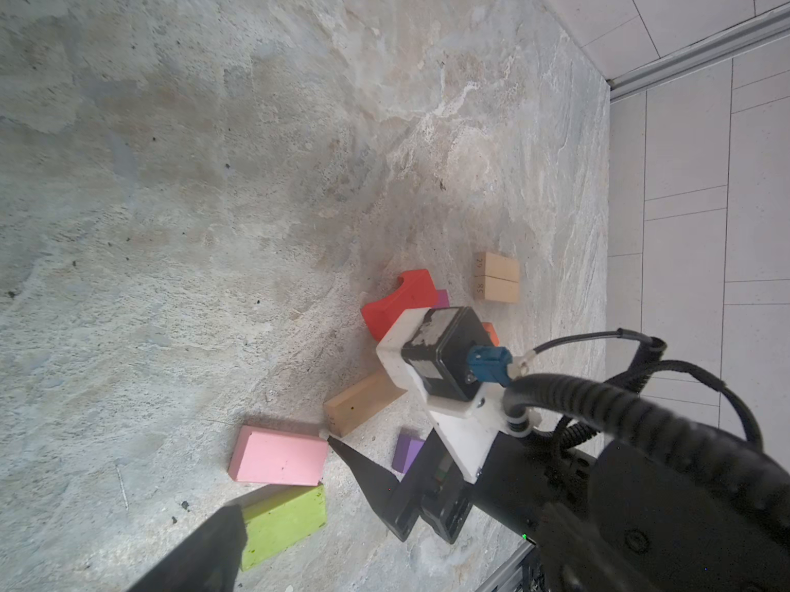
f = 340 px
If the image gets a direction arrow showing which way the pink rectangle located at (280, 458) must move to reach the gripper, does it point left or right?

right

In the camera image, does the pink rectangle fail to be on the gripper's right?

yes

